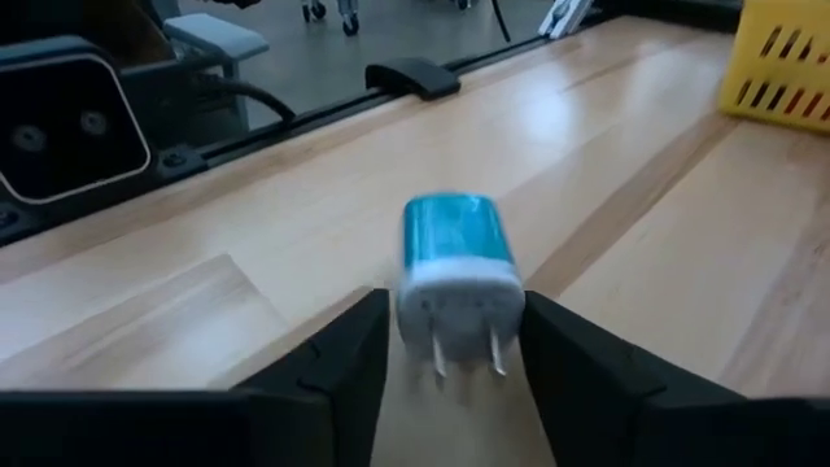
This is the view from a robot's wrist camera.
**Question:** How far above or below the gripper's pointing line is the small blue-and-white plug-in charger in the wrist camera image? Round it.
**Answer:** Up 1cm

